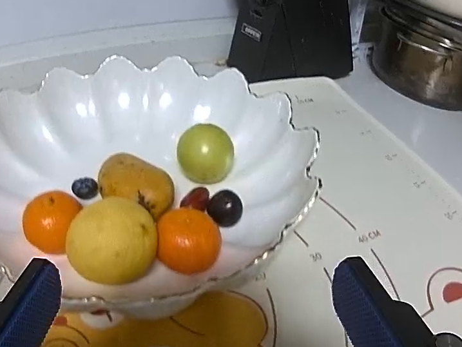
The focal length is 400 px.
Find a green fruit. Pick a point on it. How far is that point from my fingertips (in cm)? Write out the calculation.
Where the fingertips would meet: pixel (198, 261), depth ≈ 12.9 cm
Green fruit: pixel (204, 151), depth ≈ 31.9 cm
Forward = object depth - fingertip depth = 31.9 - 12.9 = 19.0 cm
Right of the fingertips ≈ 0.6 cm
Down from the fingertips ≈ -3.7 cm
Straight-line distance = √(forward² + right² + down²) = √(19.0² + 0.6² + (-3.7)²) = 19.4 cm
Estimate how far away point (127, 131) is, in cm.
38.9
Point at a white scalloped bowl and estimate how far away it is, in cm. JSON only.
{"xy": [125, 109], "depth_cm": 39.2}
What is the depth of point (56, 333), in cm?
22.8
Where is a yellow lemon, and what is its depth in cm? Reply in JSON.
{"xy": [111, 239], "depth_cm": 21.8}
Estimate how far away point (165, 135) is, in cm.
38.8
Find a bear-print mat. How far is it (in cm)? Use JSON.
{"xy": [434, 225], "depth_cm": 31.5}
